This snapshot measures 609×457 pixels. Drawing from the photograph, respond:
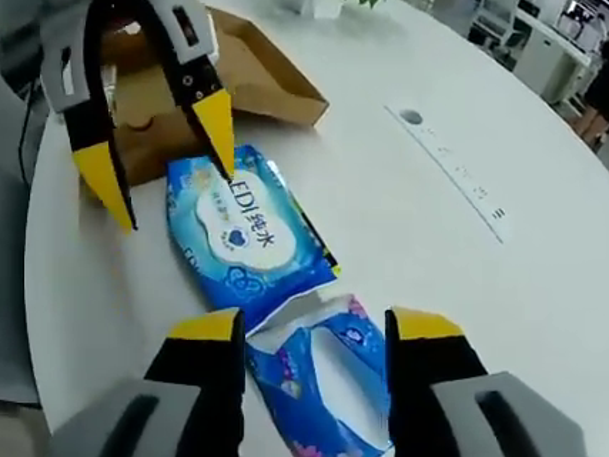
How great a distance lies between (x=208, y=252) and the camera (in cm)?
24.3

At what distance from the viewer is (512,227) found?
1.153 ft

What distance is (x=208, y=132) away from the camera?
0.14 metres

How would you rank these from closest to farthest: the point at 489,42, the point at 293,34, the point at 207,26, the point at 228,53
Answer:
the point at 207,26 < the point at 228,53 < the point at 293,34 < the point at 489,42

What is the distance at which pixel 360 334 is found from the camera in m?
0.21

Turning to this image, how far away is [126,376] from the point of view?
21.1cm

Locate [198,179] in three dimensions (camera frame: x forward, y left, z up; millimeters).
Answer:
(282, 105, 46)

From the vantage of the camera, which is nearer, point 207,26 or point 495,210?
point 207,26

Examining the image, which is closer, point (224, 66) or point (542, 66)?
point (224, 66)

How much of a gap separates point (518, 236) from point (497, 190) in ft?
0.27

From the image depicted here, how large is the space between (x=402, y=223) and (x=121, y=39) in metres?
0.53

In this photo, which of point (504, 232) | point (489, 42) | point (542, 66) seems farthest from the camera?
point (489, 42)

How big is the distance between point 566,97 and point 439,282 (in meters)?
3.12

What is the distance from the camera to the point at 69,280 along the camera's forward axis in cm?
24.2

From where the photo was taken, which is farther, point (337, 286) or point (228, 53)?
point (228, 53)

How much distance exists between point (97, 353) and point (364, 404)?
0.23 meters

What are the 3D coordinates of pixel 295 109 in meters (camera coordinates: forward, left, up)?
(0.340, 0.011, 0.142)

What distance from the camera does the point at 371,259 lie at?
307 millimetres

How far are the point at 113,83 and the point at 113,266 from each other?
307 millimetres

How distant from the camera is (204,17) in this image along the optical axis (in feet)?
0.40

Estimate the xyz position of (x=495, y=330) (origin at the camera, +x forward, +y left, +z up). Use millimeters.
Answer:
(272, -207, -123)

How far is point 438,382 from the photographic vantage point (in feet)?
0.22

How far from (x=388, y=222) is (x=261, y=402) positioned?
0.760 ft
